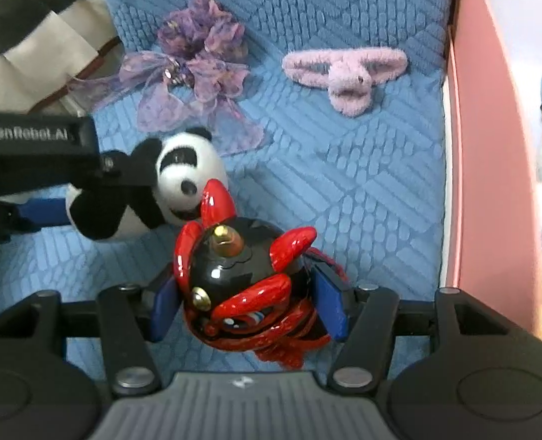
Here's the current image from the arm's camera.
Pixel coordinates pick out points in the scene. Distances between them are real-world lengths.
Next, the distance between point (85, 393) and point (484, 246).
162 mm
Estimate the depth separation of point (484, 246) relative to point (85, 393).
100 mm
I'd like the distance from the camera to point (387, 314).
83 mm
Need depth of point (357, 114) from the camera.
285 mm
Camera distance of point (49, 122)?
138 mm
